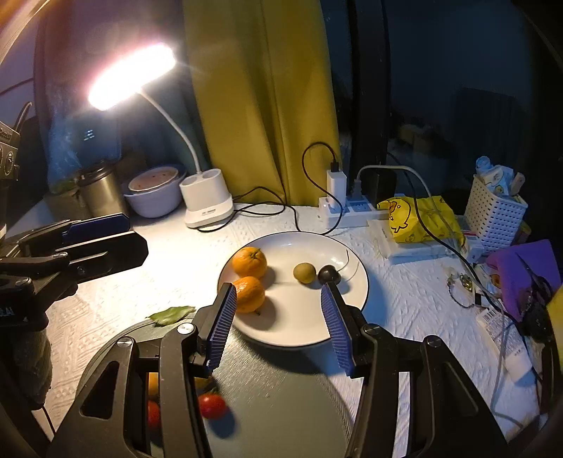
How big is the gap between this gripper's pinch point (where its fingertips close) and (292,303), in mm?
125

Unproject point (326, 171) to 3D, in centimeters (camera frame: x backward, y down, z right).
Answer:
(-37.2, -10.5, 8.6)

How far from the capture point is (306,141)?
1.146ft

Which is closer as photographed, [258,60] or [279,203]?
[258,60]

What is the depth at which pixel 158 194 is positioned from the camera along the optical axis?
37.6 cm

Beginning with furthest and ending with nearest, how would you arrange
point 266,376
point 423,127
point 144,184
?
point 144,184 > point 423,127 > point 266,376

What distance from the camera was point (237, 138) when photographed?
0.368 m

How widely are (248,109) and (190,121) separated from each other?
13.3 centimetres

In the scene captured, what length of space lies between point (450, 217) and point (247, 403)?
36.6cm

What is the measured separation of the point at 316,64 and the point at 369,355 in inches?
13.17

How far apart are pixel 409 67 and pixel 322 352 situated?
49.1cm

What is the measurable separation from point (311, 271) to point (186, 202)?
29.9 cm

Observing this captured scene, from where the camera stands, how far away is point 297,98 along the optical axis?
30.0 centimetres

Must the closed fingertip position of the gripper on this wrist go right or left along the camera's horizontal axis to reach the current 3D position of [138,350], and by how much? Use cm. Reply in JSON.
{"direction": "left", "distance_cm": 5.7}

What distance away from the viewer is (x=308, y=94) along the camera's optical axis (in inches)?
11.23

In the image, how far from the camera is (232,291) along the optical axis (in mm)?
113

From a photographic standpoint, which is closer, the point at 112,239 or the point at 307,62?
the point at 112,239

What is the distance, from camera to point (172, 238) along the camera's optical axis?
1.221ft

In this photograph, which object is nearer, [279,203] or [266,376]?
[266,376]

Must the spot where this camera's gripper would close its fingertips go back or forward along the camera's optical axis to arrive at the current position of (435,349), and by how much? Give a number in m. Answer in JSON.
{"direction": "back", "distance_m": 0.074}

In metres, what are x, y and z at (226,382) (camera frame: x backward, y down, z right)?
(-0.170, 0.148, -0.051)

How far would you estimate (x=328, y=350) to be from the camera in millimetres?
194

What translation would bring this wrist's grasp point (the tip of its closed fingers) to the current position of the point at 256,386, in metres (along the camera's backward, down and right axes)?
(-0.037, 0.111, -0.022)

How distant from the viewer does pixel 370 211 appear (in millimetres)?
355

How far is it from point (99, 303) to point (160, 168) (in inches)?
13.63

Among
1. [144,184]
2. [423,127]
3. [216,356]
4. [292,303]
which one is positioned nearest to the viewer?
[216,356]

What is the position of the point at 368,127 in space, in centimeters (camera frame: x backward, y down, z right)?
(-36.1, -19.9, 17.5)
